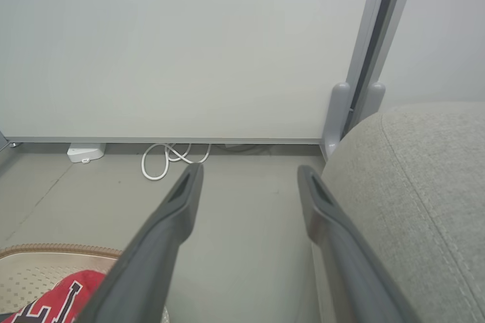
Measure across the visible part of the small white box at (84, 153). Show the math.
Real size ≈ 9.9 cm
Edge pixels: (67, 153), (103, 153)
Size in the image = 103 - 67 = 36 px
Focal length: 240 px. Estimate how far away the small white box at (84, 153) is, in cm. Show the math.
Distance = focal length * real size / size in the image = 240 * 9.9 / 36 = 66.0 cm
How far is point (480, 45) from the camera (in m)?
0.47
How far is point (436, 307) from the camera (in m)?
0.14
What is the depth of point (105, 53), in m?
0.51
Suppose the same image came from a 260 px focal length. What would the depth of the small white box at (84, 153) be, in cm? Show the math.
Distance = focal length * real size / size in the image = 260 * 9.9 / 36 = 71.5 cm
